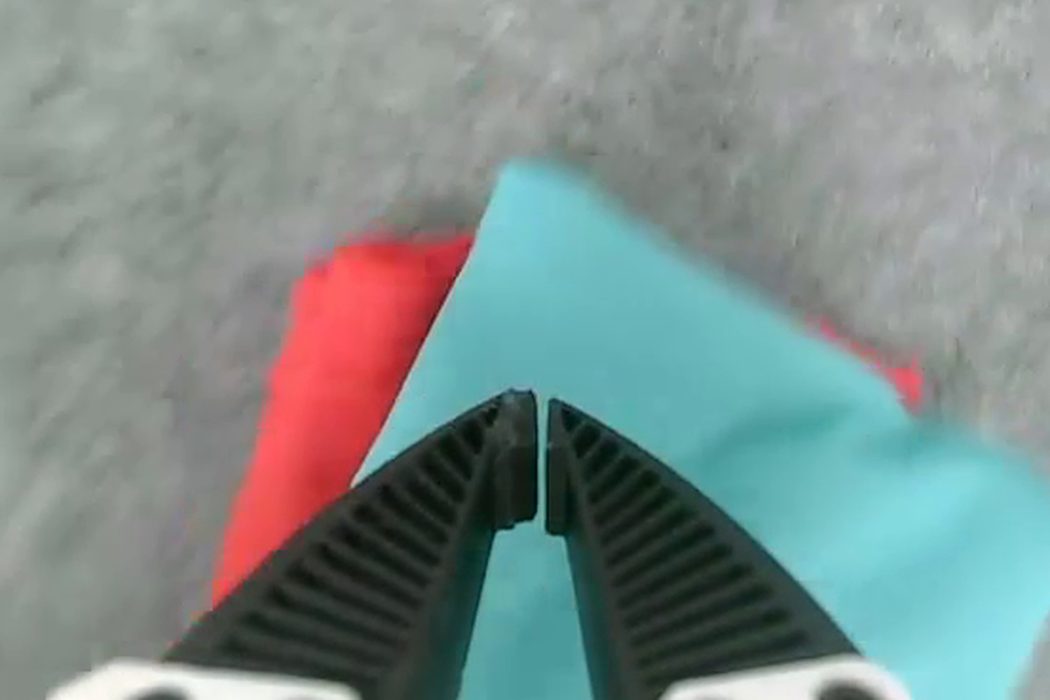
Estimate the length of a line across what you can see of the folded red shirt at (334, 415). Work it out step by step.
True span ~ 2.3 cm
Endpoints: (271, 384), (375, 436)
Span in pixels = sqrt((375 - 271)**2 + (436 - 384)**2) = 116 px
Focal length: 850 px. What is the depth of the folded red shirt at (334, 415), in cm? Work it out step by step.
Depth = focal length * true span / span in pixels = 850 * 2.3 / 116 = 16.9 cm
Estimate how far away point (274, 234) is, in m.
0.181
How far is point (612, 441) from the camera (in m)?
0.119
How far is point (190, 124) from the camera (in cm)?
17.6
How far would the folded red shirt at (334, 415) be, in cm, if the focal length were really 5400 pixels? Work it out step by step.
Depth = focal length * true span / span in pixels = 5400 * 2.3 / 116 = 107.1 cm
